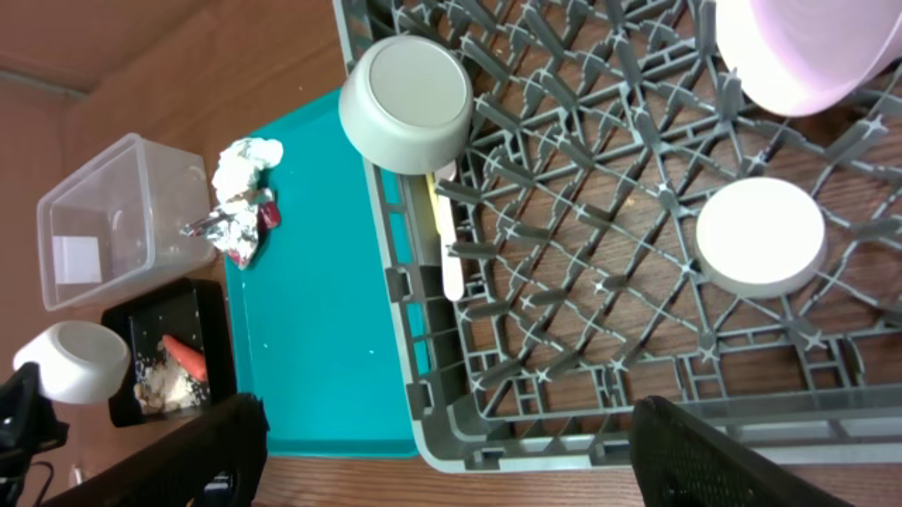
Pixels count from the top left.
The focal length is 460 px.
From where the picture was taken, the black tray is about 692 mm away.
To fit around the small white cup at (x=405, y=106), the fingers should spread 105 mm.
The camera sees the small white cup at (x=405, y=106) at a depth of 360 mm.
